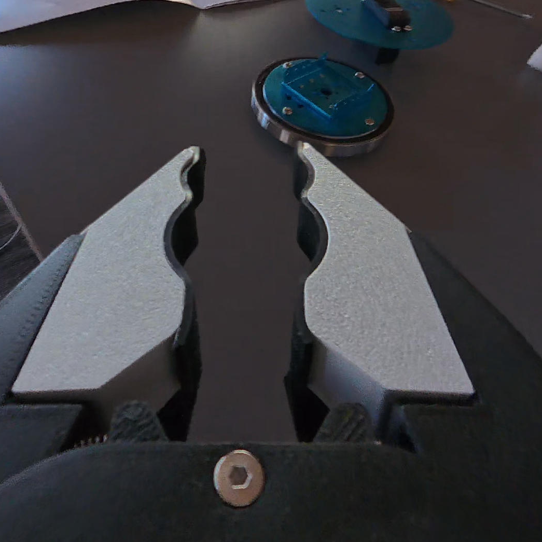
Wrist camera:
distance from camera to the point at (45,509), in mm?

approximately 53 mm

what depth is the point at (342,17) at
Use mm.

approximately 290 mm

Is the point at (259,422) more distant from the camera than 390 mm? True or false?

false

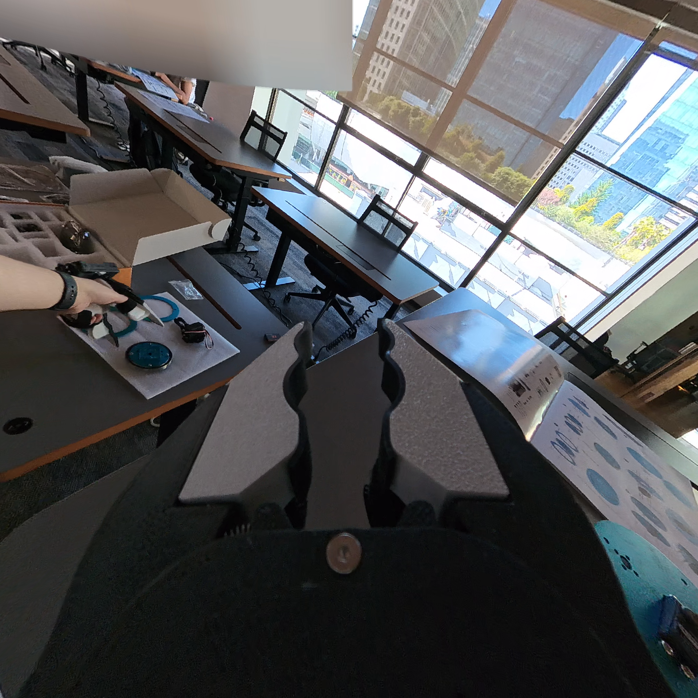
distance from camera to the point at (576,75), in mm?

approximately 2483 mm

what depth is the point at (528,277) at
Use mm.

approximately 3156 mm

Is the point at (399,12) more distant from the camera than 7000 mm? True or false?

false

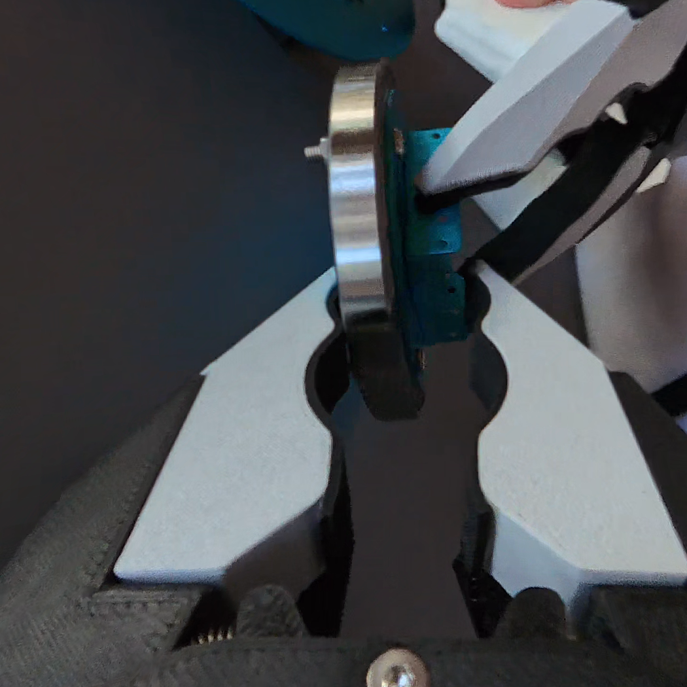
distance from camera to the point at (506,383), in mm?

approximately 90 mm

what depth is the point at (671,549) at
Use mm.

approximately 62 mm

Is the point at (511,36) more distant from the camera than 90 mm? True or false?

true

